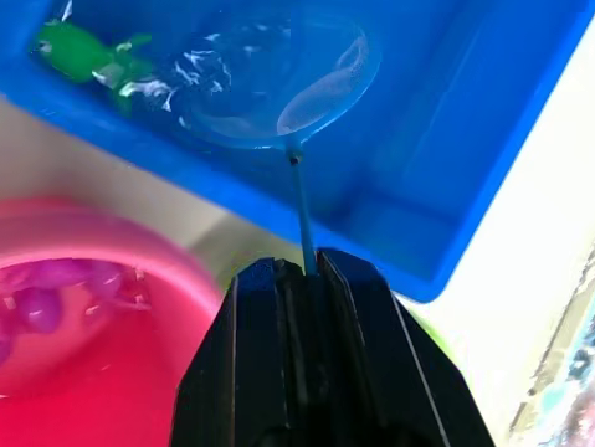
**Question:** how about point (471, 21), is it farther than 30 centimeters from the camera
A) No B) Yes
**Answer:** A

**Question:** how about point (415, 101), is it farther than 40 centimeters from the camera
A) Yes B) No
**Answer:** B

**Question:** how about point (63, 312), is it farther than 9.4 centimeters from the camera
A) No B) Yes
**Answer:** B

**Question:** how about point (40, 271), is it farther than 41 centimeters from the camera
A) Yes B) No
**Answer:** B

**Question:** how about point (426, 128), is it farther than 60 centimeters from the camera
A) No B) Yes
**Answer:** A

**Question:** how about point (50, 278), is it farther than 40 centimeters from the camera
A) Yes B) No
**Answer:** B

